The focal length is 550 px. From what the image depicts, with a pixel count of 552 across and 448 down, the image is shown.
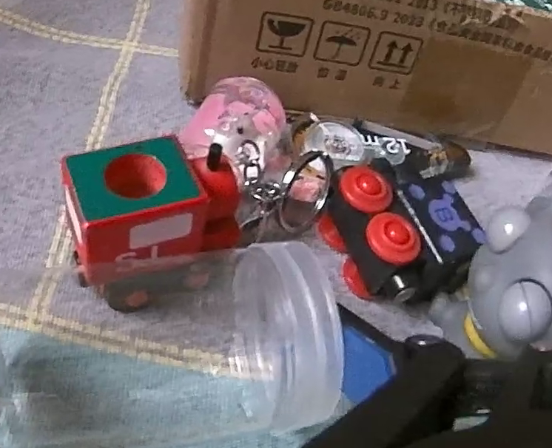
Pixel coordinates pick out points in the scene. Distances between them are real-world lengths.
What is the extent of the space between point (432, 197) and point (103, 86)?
5.77 inches

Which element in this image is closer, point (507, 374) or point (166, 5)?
point (507, 374)

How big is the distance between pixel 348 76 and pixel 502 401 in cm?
16.9

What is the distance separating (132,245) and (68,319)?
1.39 inches

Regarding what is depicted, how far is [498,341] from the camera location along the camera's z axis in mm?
150

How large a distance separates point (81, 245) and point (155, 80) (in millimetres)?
122

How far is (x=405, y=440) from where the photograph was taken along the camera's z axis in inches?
3.00

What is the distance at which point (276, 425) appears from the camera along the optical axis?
12.8 cm

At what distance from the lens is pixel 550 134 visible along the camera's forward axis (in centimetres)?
25.6

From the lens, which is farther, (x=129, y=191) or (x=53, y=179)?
(x=53, y=179)

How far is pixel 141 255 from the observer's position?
14.9 cm

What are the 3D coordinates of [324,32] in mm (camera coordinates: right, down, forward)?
(21, -74, 207)

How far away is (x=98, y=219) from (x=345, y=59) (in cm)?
13.0

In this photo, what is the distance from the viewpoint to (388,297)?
19.7cm

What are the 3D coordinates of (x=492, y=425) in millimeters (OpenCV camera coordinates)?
(33, 30, 73)

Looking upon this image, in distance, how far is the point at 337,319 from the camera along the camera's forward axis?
0.126m

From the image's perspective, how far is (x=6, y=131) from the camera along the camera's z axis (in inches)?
7.90

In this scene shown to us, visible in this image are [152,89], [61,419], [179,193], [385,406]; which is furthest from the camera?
[152,89]

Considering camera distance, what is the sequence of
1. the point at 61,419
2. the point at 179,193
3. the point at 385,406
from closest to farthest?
1. the point at 385,406
2. the point at 61,419
3. the point at 179,193

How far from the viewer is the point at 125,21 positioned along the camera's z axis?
10.22 inches

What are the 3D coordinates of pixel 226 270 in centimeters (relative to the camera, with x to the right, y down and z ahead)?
(-1.2, 1.1, 13.0)

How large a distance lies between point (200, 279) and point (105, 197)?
3.6 cm

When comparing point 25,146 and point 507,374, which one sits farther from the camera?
point 25,146
